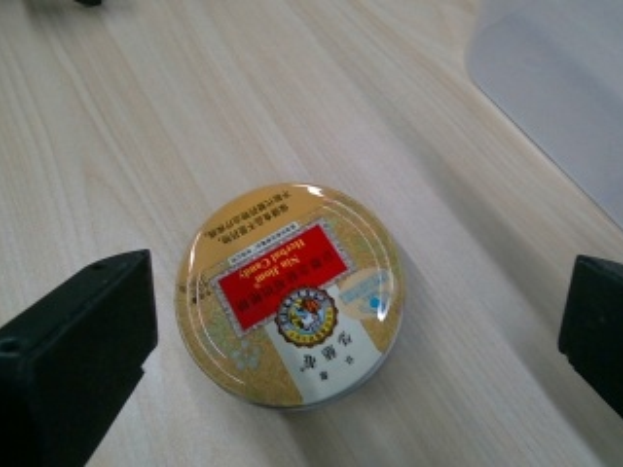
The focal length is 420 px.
Planning a pinch grasp on the round tin at pixel column 291, row 290: how wide is it?
a) 0.07 m
b) 0.04 m
-> a
